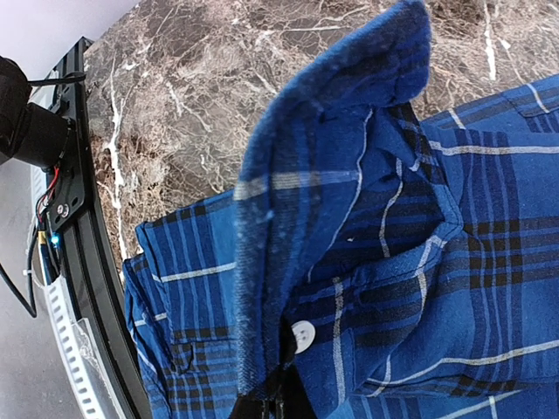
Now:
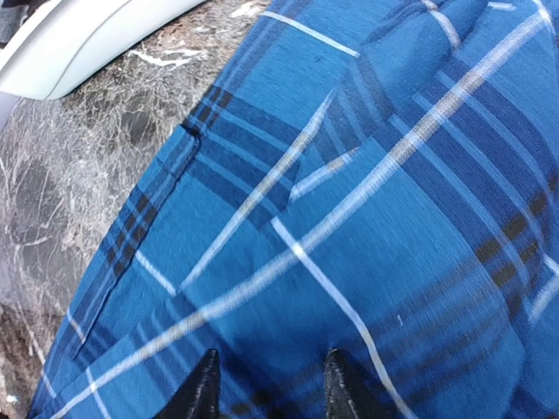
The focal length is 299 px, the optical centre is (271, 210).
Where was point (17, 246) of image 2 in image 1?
[267, 32]
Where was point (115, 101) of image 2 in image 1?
out of view
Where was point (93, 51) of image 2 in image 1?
out of view
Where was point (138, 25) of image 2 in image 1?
out of view
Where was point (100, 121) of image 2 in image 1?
out of view
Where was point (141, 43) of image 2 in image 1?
out of view
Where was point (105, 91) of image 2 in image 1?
out of view
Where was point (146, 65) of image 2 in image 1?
out of view
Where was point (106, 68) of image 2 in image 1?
out of view
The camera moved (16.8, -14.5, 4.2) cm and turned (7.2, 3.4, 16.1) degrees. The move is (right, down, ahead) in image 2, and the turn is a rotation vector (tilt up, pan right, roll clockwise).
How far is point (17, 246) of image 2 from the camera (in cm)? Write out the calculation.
Same point in image 1: (267, 32)
Lens distortion: too large to triangulate
Depth by eye ≈ 19.4 cm
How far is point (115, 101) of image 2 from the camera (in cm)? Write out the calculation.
Same point in image 1: out of view, so can't triangulate
Depth by eye ≈ 17.7 cm
